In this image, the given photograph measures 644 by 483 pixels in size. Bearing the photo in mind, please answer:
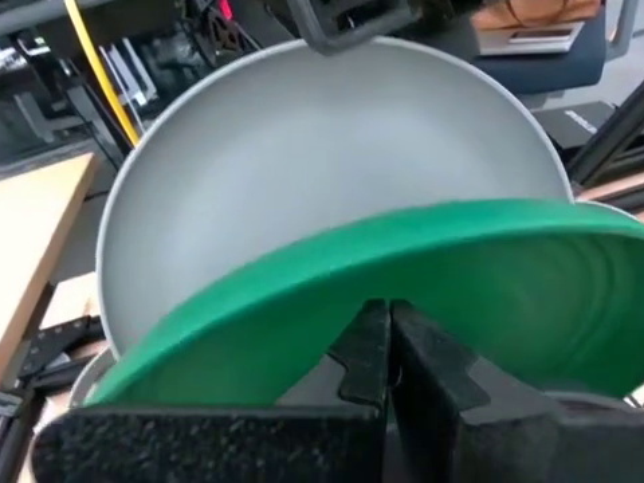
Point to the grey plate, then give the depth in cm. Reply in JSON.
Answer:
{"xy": [302, 148], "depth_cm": 21.9}

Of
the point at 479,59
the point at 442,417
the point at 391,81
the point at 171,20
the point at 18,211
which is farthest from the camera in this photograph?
the point at 479,59

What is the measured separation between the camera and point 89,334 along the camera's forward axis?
0.445 m

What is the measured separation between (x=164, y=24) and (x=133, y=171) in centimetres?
45.2

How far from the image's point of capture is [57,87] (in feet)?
2.073

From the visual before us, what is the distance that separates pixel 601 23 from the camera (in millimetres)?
1162

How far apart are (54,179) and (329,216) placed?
80.7 cm

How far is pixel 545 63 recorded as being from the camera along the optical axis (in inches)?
42.93

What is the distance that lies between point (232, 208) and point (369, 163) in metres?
0.075

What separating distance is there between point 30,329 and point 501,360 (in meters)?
0.598

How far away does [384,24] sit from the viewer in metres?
0.136

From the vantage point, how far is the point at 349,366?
7.0 cm

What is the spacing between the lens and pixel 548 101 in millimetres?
1163

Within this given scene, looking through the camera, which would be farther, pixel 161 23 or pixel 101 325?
pixel 161 23

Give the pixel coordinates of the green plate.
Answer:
[439,281]

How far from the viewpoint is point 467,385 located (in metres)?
0.063

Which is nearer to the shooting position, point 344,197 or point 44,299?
point 344,197

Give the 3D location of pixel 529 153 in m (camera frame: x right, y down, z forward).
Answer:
(0.109, -0.046, 0.224)

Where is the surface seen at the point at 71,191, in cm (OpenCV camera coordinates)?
(-44.6, -9.0, 78.2)
